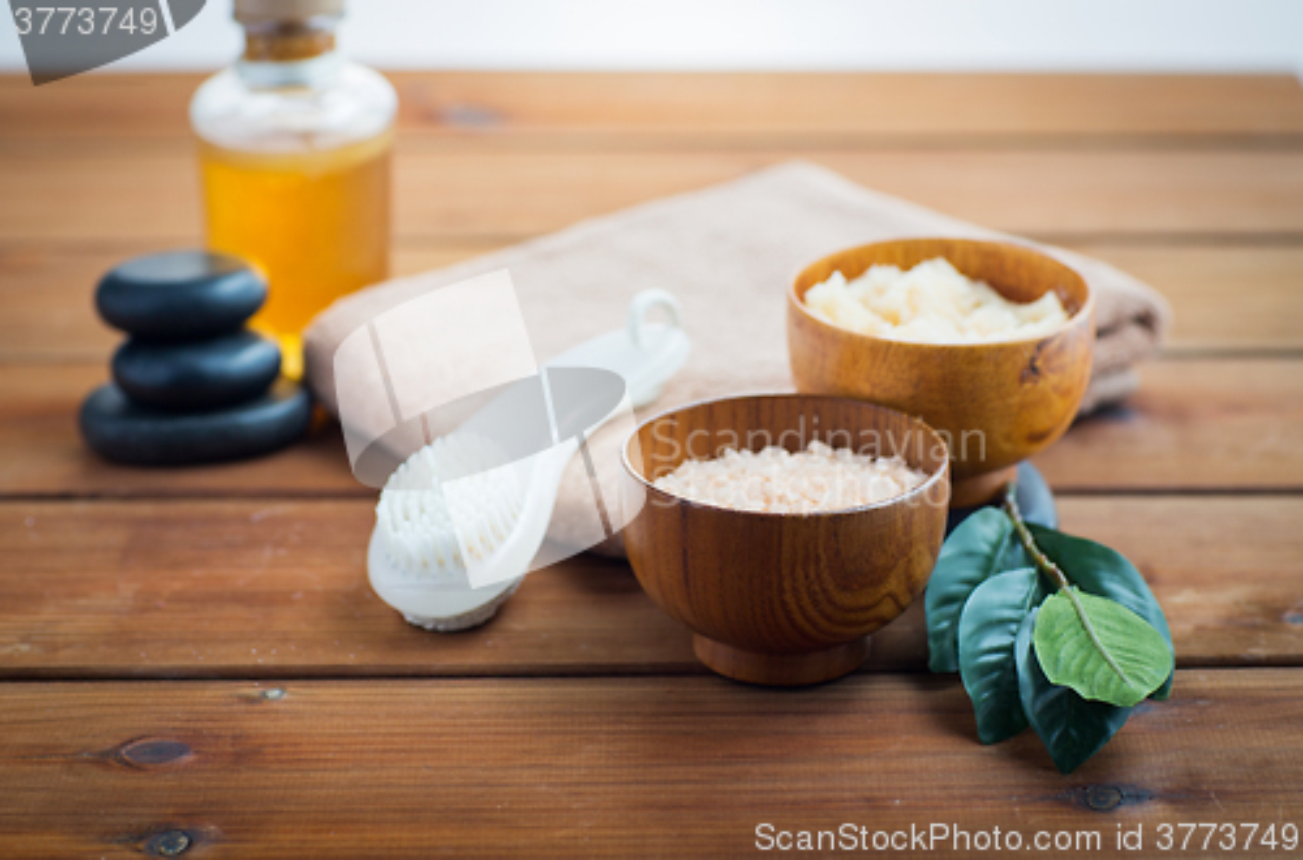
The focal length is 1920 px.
The estimate for the length of the beige folded towel @ (720,287) is 39.9 centimeters.
The width across the orange oil in bottle @ (300,225) works out to 7.9 centimeters.
In reality, the leafy branch @ (1046,631) is 8.3 centimeters wide.
The stack of black stone @ (191,366) has a width of 8.9 centimeters.
For the wooden bowl @ (783,556), the width is 10.2 centimeters.
